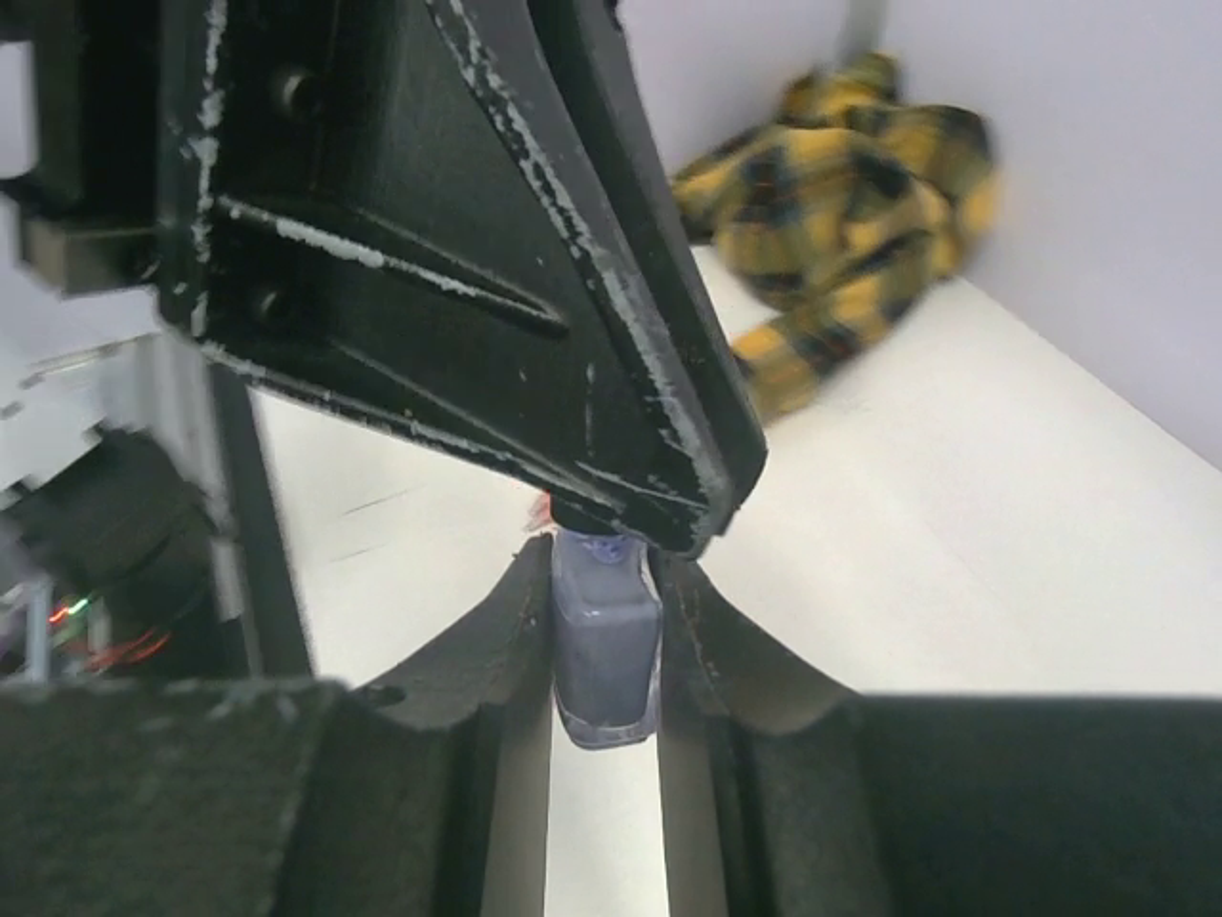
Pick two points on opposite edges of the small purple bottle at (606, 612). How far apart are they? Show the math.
True size ≈ 3.4 cm
Edge pixels: (604, 536), (612, 746)
Size in the image = √((612 - 604)² + (746 - 536)²) = 210 px
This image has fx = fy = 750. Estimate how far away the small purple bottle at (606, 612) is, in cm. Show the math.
Depth = focal length × true size / size in the image = 750 × 3.4 / 210 = 12.1 cm
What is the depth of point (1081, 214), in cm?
64.4
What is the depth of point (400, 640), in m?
0.495
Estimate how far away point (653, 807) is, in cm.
42.7
